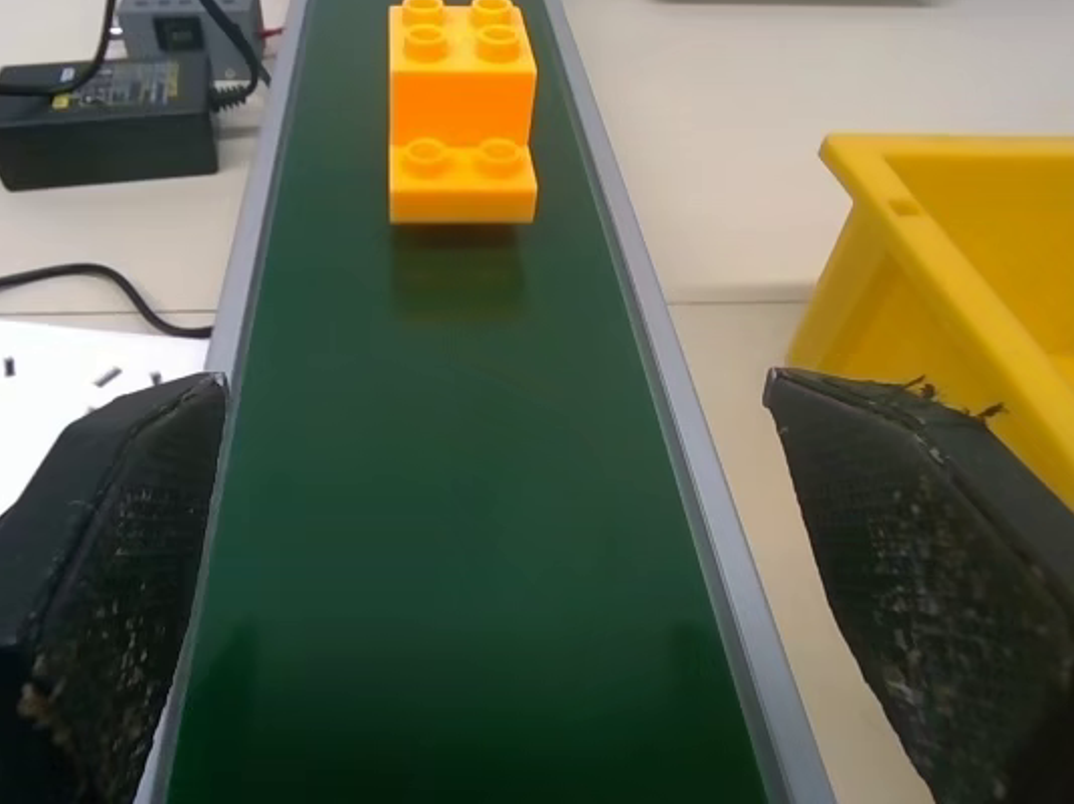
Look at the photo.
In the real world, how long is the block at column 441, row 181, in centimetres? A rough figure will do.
~3 centimetres

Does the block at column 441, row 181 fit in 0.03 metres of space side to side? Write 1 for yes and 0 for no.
1

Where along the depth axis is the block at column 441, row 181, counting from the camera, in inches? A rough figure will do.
~7 inches

